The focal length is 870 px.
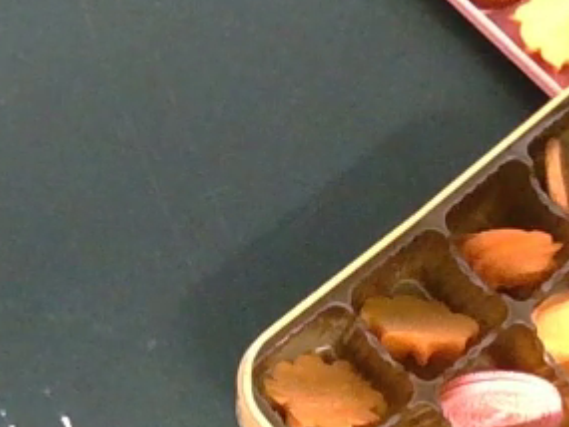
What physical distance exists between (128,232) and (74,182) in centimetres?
3.1

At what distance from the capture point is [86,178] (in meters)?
0.355

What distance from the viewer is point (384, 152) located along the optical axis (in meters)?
0.368

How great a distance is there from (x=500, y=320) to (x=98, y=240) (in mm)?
158

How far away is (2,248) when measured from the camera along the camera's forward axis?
34.2 centimetres

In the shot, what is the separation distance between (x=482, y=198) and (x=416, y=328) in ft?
0.169

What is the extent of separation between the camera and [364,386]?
0.301 meters

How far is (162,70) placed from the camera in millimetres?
373

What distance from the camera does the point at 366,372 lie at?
0.985 ft

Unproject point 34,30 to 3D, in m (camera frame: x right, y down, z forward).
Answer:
(-0.109, -0.079, 0.375)

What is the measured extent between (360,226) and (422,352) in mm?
70

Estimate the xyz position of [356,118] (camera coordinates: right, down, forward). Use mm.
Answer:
(30, -40, 372)

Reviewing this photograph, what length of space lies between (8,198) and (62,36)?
0.251ft

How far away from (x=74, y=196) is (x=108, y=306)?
0.048 metres

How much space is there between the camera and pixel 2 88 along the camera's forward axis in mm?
365

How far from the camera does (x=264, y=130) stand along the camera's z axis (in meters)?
0.367

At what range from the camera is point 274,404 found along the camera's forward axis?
293mm

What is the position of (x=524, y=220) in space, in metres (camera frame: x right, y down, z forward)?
(0.087, 0.003, 0.322)
